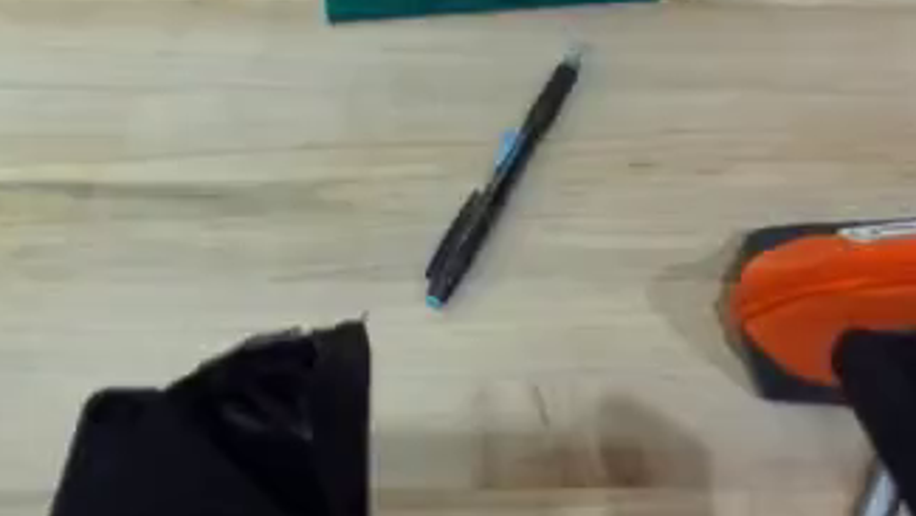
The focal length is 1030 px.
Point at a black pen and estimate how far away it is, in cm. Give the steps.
Location: (500, 181)
Edges: (427, 301), (570, 55)
Size in the image = √((570 − 427)² + (301 − 55)²) = 285 px
Real size ≈ 13.5 cm
Distance = focal length × real size / size in the image = 1030 × 13.5 / 285 = 48.8 cm
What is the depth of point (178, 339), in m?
0.453
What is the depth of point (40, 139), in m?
0.474
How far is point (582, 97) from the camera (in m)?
0.482
